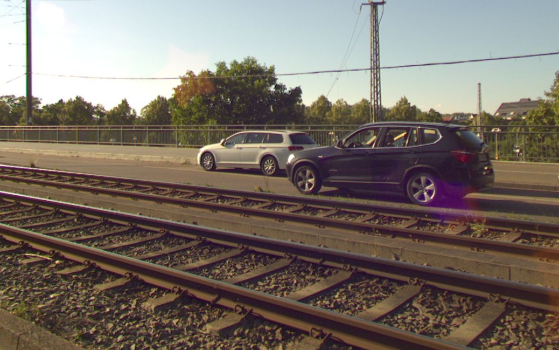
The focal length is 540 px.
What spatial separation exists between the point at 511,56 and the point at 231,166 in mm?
9751

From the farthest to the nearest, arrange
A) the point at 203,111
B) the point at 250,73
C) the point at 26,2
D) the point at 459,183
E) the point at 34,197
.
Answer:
the point at 26,2 > the point at 250,73 > the point at 203,111 > the point at 459,183 > the point at 34,197

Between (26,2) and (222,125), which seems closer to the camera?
(222,125)

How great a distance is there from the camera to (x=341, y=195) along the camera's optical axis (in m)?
12.0

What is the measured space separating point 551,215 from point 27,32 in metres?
41.1

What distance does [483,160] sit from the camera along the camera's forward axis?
10.2 m

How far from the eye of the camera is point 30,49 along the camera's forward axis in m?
40.8

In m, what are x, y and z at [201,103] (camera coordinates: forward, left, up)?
(32.11, 4.80, 4.24)

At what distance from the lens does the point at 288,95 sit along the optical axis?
34217 mm

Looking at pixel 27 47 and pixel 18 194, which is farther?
pixel 27 47

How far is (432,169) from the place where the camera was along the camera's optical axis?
35.2 ft

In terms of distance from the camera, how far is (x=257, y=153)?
17633 millimetres

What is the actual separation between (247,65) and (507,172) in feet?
88.3

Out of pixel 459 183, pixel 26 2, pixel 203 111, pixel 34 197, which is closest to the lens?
pixel 34 197

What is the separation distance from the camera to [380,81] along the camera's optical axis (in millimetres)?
40463

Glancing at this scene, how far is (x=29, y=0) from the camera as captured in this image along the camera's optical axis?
40.4 metres

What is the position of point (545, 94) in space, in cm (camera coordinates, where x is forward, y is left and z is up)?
(2006, -967, 289)

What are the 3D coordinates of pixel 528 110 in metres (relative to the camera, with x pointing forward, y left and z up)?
(23.86, -10.73, 2.74)

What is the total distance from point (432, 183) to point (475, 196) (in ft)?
2.67

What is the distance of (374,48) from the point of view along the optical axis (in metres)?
40.2

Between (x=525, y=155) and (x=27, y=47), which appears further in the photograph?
(x=27, y=47)

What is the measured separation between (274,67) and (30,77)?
19.9 m

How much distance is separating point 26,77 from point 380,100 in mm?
27609
